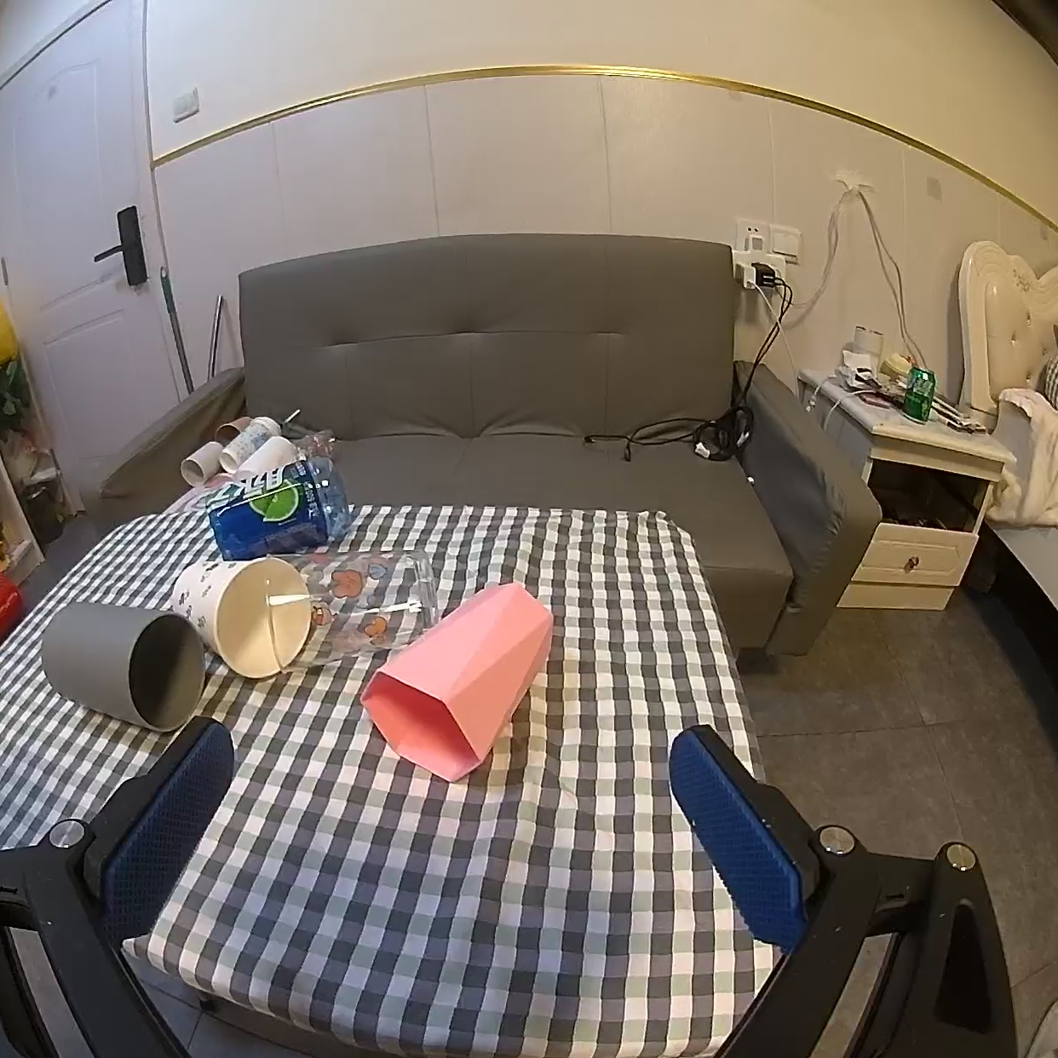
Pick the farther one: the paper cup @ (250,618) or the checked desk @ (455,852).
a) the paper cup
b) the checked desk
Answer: a
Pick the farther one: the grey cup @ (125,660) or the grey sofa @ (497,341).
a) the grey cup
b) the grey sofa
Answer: b
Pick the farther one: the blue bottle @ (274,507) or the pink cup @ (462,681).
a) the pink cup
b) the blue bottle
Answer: b
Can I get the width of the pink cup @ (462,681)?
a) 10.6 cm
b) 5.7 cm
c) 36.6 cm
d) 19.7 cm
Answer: b
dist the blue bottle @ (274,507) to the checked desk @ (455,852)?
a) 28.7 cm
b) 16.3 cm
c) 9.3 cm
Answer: a
